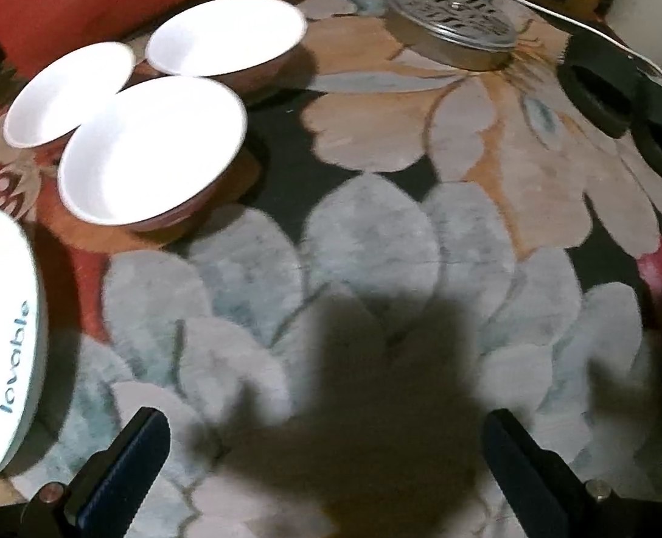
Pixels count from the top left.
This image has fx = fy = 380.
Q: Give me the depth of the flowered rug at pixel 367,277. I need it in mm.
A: 212 mm
